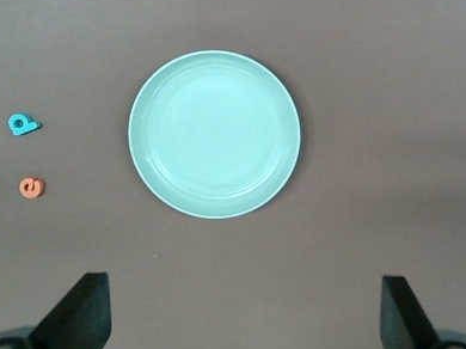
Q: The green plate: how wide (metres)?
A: 0.196 m
